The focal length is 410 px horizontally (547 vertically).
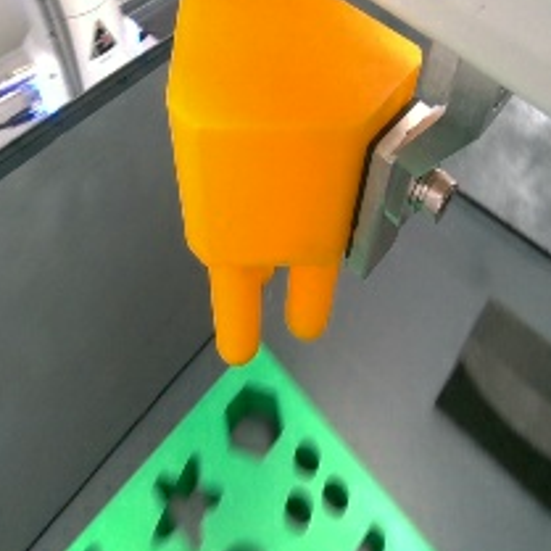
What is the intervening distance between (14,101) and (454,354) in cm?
64.5

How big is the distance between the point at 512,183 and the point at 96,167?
493 millimetres

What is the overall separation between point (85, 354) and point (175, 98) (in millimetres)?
333

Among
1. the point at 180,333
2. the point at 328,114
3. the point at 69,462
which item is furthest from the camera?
the point at 180,333

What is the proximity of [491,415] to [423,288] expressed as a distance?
0.146 meters

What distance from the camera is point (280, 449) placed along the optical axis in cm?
35.7

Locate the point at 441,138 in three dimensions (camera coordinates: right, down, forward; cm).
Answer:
(3.8, -2.4, 9.5)

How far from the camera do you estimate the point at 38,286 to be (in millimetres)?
354

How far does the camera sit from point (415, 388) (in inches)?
17.26

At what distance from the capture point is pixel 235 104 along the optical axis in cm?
9.5

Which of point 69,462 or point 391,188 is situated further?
point 69,462

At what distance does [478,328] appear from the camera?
0.454m

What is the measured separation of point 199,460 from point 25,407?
15.4cm

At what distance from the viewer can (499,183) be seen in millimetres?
534

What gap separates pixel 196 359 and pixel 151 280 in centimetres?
8.3

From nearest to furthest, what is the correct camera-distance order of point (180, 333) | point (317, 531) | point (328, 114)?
point (328, 114) → point (317, 531) → point (180, 333)

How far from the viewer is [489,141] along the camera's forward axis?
0.536m

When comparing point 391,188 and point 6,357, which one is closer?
point 391,188

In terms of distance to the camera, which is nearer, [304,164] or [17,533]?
[304,164]

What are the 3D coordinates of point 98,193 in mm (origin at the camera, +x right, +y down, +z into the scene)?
(-165, -58, 380)

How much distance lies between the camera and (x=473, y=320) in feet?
1.564

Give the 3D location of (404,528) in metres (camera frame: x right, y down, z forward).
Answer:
(0.102, 0.150, 0.331)

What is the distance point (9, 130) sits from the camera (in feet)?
1.866
